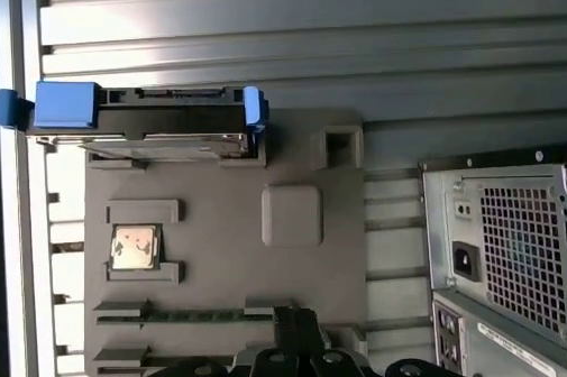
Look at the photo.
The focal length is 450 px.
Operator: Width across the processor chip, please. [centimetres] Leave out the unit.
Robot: 3.4
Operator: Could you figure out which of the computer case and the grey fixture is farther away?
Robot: grey fixture
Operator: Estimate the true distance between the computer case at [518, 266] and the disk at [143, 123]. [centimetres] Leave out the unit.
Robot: 22.4
